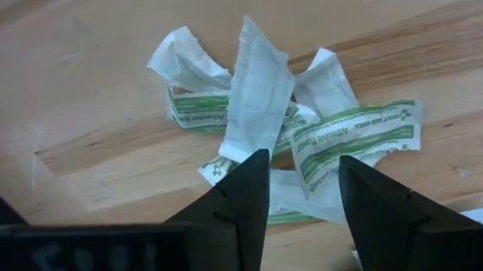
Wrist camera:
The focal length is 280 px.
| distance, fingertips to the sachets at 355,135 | 1 inch |
